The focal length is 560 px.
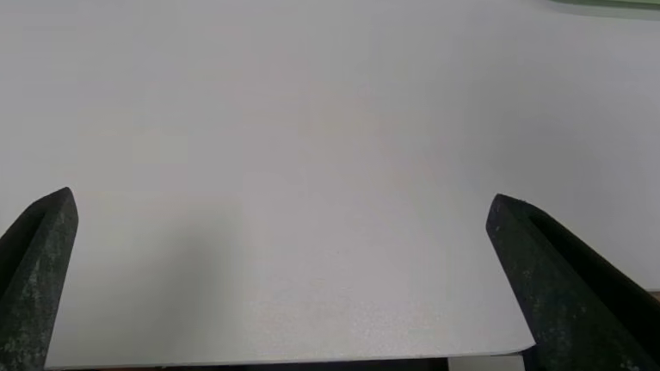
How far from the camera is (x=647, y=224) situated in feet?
0.902

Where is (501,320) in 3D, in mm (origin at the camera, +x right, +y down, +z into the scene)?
(69, 56, 238)

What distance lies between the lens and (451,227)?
0.806 feet

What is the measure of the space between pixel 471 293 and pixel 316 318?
0.221 ft

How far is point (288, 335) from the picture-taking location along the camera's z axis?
0.209m

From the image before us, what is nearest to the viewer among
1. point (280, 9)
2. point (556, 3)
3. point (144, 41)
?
point (144, 41)

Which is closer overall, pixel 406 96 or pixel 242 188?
pixel 242 188

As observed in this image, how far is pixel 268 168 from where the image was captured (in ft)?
0.758

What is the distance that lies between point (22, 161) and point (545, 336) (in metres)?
0.189

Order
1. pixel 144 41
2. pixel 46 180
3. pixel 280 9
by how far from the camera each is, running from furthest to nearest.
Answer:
pixel 280 9, pixel 144 41, pixel 46 180

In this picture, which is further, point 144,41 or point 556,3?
point 556,3

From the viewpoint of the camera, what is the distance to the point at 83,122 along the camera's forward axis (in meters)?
0.215

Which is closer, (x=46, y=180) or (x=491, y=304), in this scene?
(x=46, y=180)

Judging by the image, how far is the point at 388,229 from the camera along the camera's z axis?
0.237 m

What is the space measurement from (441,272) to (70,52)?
0.591ft

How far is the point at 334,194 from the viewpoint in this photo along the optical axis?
236 mm

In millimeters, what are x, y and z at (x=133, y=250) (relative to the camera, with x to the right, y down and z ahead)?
(-75, 25, 203)

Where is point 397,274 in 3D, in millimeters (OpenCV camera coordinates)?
(27, 36, 232)

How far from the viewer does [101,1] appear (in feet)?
0.775

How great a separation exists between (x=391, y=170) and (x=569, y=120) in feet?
0.311

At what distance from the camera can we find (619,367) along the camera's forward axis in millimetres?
88
